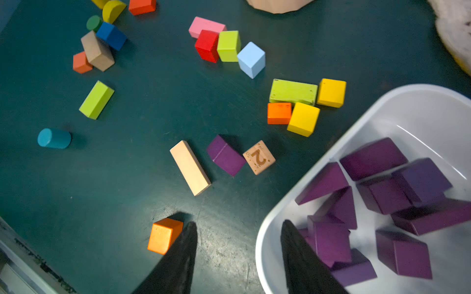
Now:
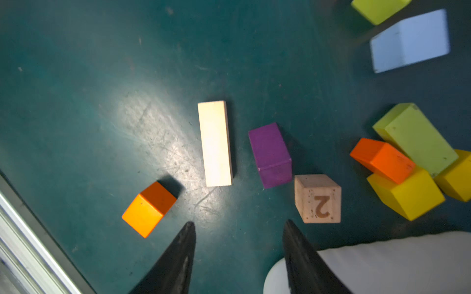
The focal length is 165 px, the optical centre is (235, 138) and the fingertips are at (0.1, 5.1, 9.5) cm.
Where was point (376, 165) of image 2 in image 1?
[272, 116]
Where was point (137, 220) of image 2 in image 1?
[157, 243]
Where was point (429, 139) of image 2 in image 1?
[295, 87]
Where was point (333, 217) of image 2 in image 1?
[269, 160]
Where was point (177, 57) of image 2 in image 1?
[152, 136]
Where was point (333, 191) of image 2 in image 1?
[259, 144]
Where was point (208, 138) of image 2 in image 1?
[182, 165]
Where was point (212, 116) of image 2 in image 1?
[179, 151]
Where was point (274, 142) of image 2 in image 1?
[218, 142]
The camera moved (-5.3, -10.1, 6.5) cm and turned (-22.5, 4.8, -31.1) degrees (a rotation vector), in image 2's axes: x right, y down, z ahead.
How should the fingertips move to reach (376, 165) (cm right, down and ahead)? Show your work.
In image 1: (272, 116)
Lens distortion: small
Corrected for the turn = (272, 116) rotated by (22.5, -4.8, 31.1) degrees = (286, 69)
Disparity in y = 69 − 165 = -96 px
Pixels from centre = 69 − 138 = -69 px
Depth = (focal length × move down − pixels from centre × move ahead) / disparity = (165 × (-10.1) − (-69) × 6.5) / (-96) = (-1666.5 − (-448.5)) / (-96) = -1218 / (-96) = 12.7 cm
Right of the camera = (x − centre x) × depth / focal length = (376 − 235) × 12.7 / 165 = 10.9 cm
Down from the camera = (y − centre y) × depth / focal length = (165 − 138) × 12.7 / 165 = 2.1 cm
From the fingertips = (right, down, depth) − fingertips = (10.9, 2.1, 12.7) − (0.1, 5.1, 9.5) = (10.8, -3.0, 3.2) cm
Between the fingers? no
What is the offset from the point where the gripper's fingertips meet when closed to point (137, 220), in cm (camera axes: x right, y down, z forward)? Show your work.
In image 1: (157, 243)
Lens distortion: small
Corrected for the turn = (157, 243) rotated by (22.5, -4.8, 31.1) degrees = (124, 120)
Disparity in y = 120 − 220 = -100 px
Pixels from centre = 120 − 138 = -18 px
Depth = (focal length × move down − pixels from centre × move ahead) / disparity = (165 × (-10.1) − (-18) × 6.5) / (-100) = (-1666.5 − (-117)) / (-100) = -1549.5 / (-100) = 15.5 cm
Right of the camera ≈ -9.2 cm
Down from the camera ≈ 7.2 cm
From the fingertips = (right, down, depth) − fingertips = (-9.2, 7.2, 15.5) − (0.1, 5.1, 9.5) = (-9.3, 2.1, 6.0) cm
Between the fingers? no
